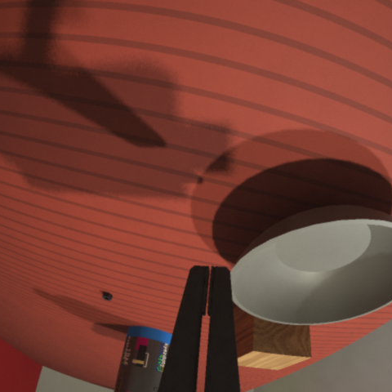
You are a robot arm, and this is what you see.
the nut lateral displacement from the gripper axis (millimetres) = 120 to the left
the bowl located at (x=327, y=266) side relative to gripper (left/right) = right
